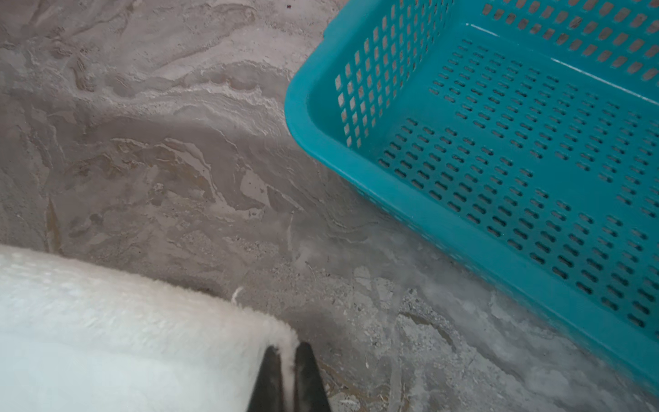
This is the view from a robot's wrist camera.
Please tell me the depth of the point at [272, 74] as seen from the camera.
29.2 cm
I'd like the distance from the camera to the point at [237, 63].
29.6 cm
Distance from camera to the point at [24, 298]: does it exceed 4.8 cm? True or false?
true
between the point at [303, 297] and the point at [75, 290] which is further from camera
the point at [303, 297]
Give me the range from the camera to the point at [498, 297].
23.4 cm
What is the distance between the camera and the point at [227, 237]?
24.2 cm
